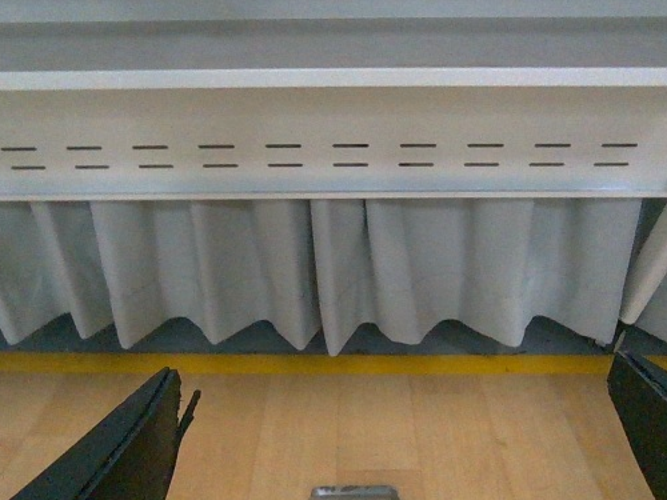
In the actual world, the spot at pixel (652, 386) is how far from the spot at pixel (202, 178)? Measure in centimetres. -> roughly 72.8 cm
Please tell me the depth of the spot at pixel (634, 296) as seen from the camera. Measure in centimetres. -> roughly 84.0 cm
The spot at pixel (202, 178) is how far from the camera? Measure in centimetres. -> roughly 76.2 cm
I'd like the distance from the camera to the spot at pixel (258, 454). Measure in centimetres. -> roughly 78.8 cm
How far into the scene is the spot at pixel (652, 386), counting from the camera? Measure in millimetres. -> roughly 87 mm
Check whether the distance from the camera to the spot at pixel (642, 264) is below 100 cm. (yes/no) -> yes
